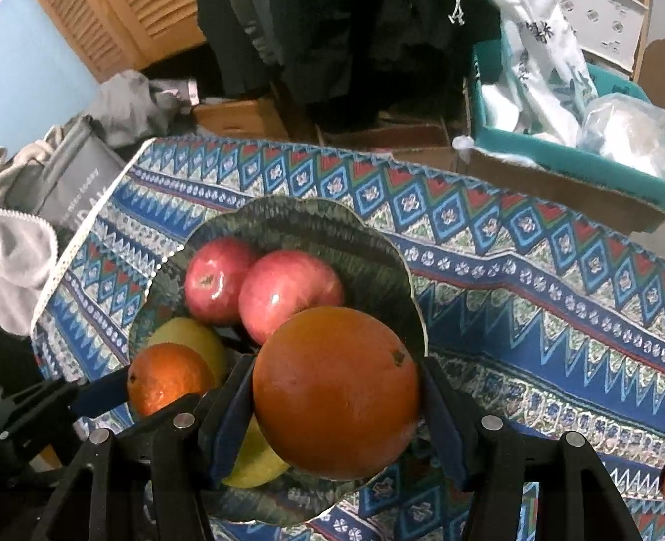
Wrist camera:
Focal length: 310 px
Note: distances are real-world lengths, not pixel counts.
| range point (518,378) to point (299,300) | 6 inches. |
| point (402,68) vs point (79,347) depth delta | 6 inches. |
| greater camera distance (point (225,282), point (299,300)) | Point (225,282). |
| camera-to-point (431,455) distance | 6 inches. |
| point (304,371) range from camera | 4 inches. |
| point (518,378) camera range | 6 inches. |
